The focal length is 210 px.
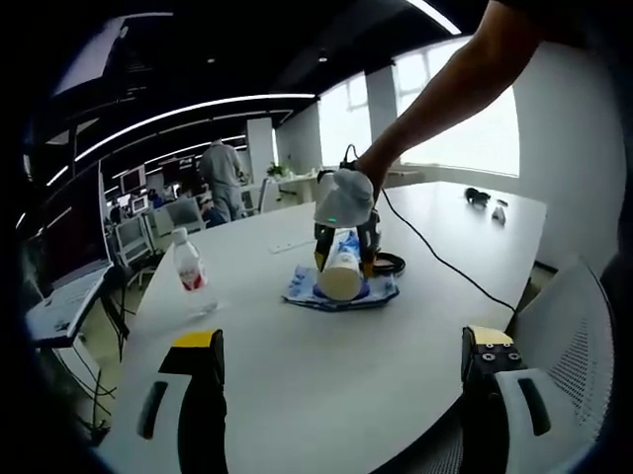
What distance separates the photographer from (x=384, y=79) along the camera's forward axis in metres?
2.488

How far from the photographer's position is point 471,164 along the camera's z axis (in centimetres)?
201.2

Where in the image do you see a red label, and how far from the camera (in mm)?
(190, 275), 309 mm

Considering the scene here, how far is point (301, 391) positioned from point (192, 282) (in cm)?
27.0

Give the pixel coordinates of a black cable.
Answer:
(438, 258)

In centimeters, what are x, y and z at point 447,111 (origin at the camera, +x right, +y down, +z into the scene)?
(15.5, -18.3, 21.9)

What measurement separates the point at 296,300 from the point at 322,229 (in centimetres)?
14.4

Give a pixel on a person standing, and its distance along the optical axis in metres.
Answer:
[220,173], 2.295 metres

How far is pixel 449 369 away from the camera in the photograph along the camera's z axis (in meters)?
0.206

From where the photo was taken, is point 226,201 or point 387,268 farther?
point 226,201

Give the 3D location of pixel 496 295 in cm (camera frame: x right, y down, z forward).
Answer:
(31.5, 10.6, 31.5)

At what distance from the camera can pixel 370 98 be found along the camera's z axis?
287.7 centimetres

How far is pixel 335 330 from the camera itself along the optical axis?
309 mm

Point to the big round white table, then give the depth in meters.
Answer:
[326,365], 0.246 meters

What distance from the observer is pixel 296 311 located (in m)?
0.357

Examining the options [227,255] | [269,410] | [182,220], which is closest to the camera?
[269,410]

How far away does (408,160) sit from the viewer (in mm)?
2811

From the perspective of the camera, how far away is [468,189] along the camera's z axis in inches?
40.30

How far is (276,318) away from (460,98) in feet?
1.493

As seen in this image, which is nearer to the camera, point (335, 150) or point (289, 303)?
point (289, 303)

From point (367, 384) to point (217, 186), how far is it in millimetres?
2815
